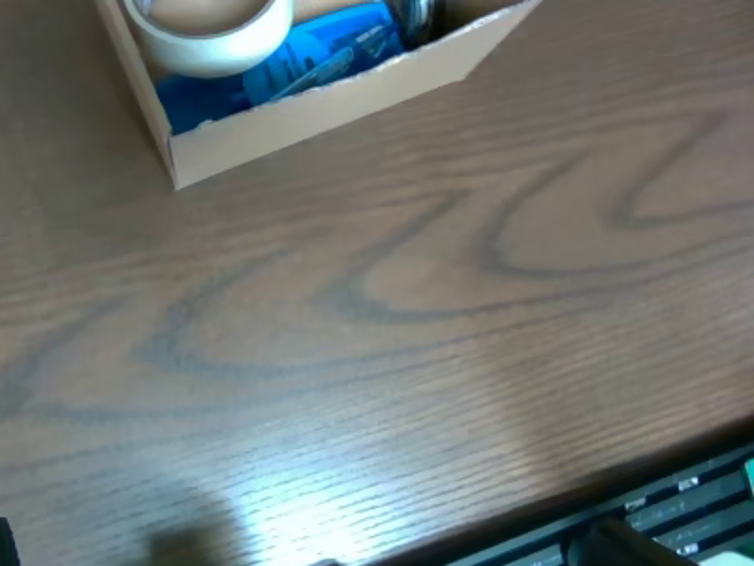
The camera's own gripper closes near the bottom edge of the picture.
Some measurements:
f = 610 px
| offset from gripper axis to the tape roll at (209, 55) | 4.3 centimetres to the left, 6.5 centimetres up. |
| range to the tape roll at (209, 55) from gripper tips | 28.5 centimetres. |
